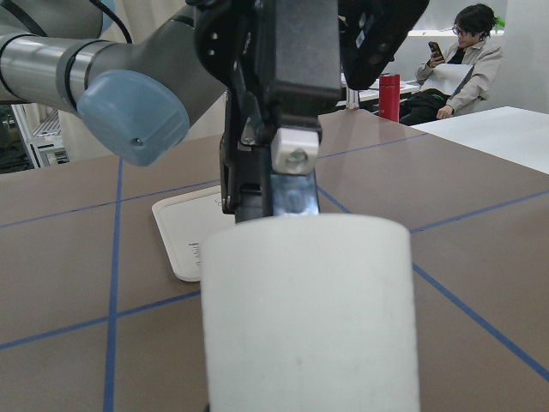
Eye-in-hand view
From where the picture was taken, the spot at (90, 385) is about 16.3 in away.
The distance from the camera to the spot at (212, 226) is 27.9 in.
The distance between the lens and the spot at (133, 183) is 37.6 in.
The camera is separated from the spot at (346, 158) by 37.5 in.
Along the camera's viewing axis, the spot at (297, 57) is 5.9 in out.
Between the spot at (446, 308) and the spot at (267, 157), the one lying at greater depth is the spot at (446, 308).
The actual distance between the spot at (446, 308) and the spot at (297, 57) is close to 16.0 in.
